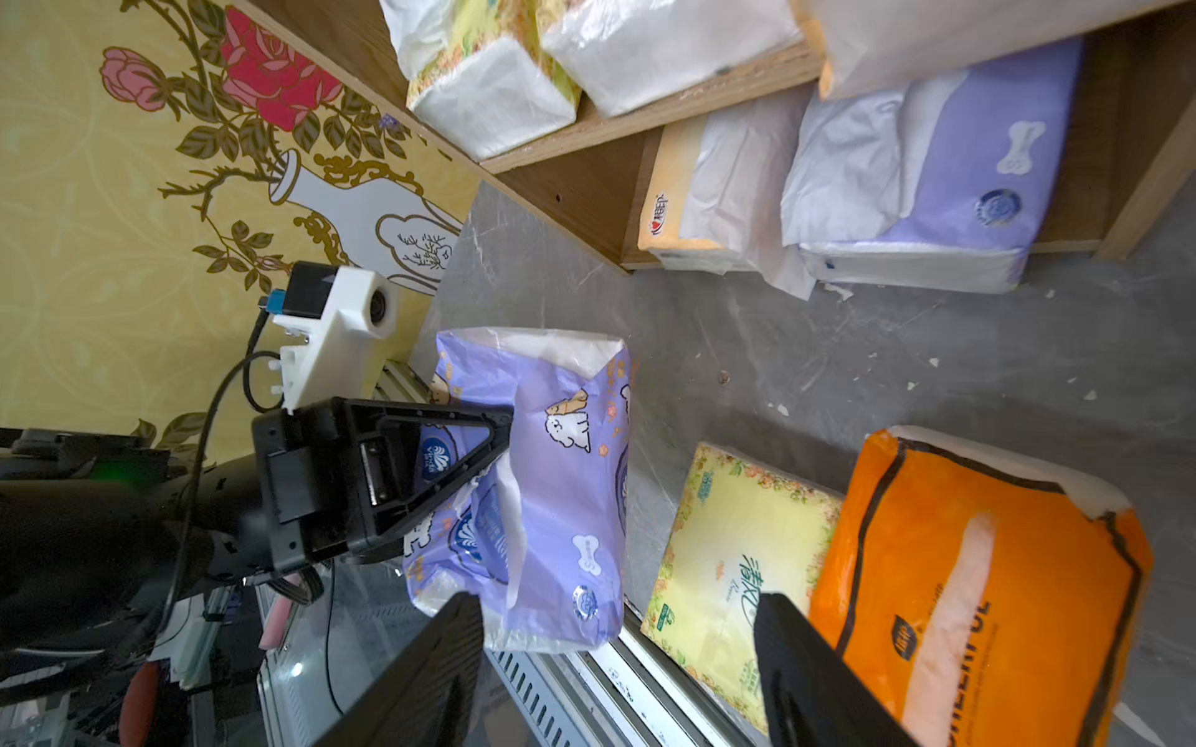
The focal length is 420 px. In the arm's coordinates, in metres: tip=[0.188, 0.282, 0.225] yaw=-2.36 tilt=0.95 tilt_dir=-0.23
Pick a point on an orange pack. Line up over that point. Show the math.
Orange pack: at (982, 587)
Spot straight below the gripper: (801, 559)
Offset right in the picture ≈ 0.071 m
Offset up in the picture ≈ -0.003 m
Picture right, in the arm's axes = (cos(yaw), sin(yaw)) = (cos(-2.36), sin(-2.36)) = (-0.710, -0.704)
Picture up, in the arm's axes = (-sin(yaw), cos(yaw)) = (0.704, -0.710)
Move = offset right × picture right + offset up × picture up = 0.071 × (-0.710, -0.704) + (-0.003) × (0.704, -0.710) = (-0.053, -0.048) m
Goal = tip + move = (0.188, 0.282) + (-0.053, -0.048) = (0.135, 0.234) m
Distance to move = √((-0.053)² + (-0.048)²) = 0.072 m
Already lined up (within 0.02 m)? 0.072 ≥ 0.02, so no
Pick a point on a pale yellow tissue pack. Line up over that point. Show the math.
Pale yellow tissue pack: at (754, 527)
Spot straight below the gripper: (801, 559)
Offset right in the picture ≈ -0.023 m
Offset up in the picture ≈ 0.015 m
Picture right, in the arm's axes = (cos(yaw), sin(yaw)) = (cos(-2.36), sin(-2.36)) = (-0.710, -0.704)
Picture up, in the arm's axes = (-sin(yaw), cos(yaw)) = (0.704, -0.710)
Move = offset right × picture right + offset up × picture up = -0.023 × (-0.710, -0.704) + 0.015 × (0.704, -0.710) = (0.027, 0.006) m
Goal = tip + move = (0.188, 0.282) + (0.027, 0.006) = (0.215, 0.288) m
Distance to move = √(0.027² + 0.006²) = 0.028 m
Already lined up (within 0.02 m)? 0.028 ≥ 0.02, so no
